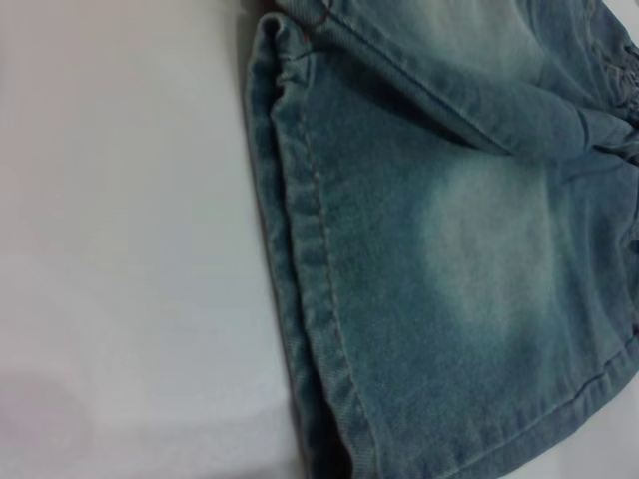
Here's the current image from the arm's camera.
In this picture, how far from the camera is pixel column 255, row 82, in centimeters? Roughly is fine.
Its depth is about 20 centimetres.

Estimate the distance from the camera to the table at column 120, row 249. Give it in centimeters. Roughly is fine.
Roughly 16 centimetres.

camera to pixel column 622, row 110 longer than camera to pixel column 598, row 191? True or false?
True

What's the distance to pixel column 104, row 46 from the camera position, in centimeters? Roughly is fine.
Depth: 17 centimetres.

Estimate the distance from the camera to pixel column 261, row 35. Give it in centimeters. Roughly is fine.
Approximately 20 centimetres.

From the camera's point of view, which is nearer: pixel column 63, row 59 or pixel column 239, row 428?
Pixel column 63, row 59, I think.

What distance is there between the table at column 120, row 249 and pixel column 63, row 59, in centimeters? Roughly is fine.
Close to 5 centimetres.

